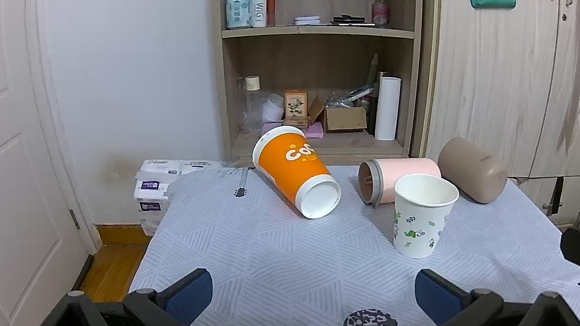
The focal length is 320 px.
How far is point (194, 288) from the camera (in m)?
0.121
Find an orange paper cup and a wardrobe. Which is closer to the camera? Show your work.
Orange paper cup: pixel (283, 154), depth ≈ 43.2 cm
Wardrobe: pixel (508, 82), depth ≈ 66.6 cm
Compare the depths: 43.2 < 66.6
Answer: orange paper cup
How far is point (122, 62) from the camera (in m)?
0.977
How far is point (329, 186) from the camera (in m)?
0.405
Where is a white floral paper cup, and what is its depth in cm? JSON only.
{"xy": [420, 225], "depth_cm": 32.6}
